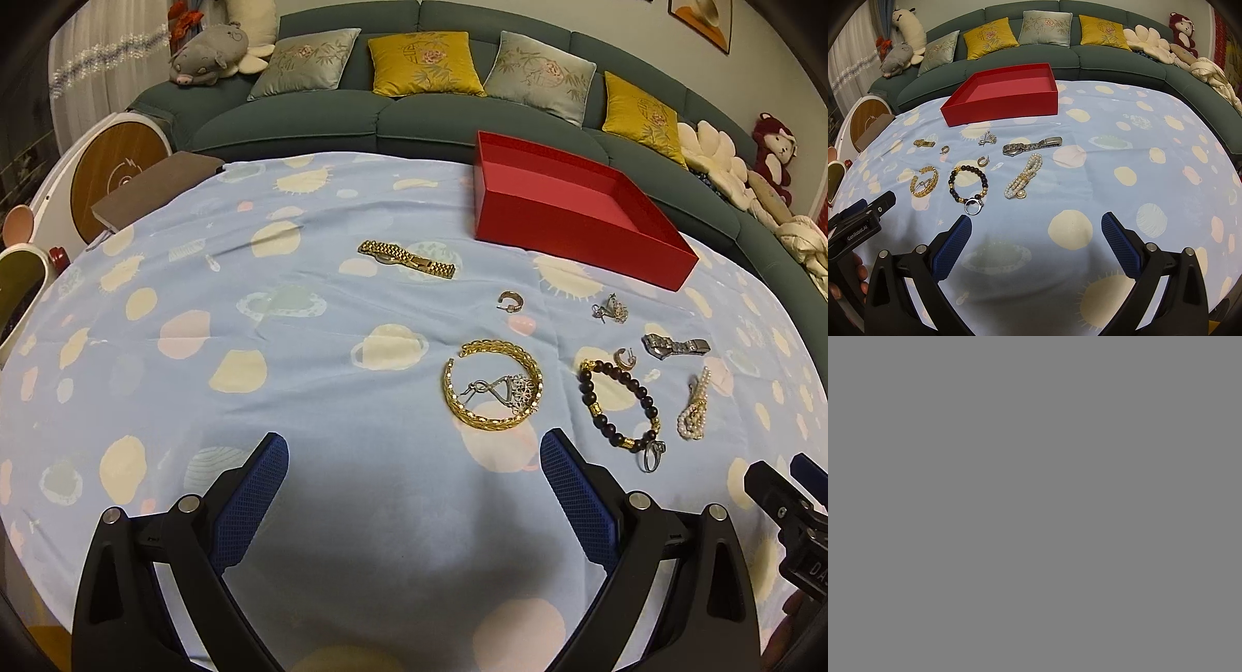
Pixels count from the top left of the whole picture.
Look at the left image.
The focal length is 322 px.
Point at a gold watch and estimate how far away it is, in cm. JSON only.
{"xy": [407, 259], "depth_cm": 24.2}
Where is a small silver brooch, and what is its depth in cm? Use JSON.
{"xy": [610, 308], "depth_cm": 22.4}
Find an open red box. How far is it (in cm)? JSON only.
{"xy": [574, 244], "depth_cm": 24.9}
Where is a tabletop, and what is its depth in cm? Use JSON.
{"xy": [310, 321], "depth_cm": 19.3}
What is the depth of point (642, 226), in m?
0.33
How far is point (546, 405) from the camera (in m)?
0.17
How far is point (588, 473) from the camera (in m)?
0.08
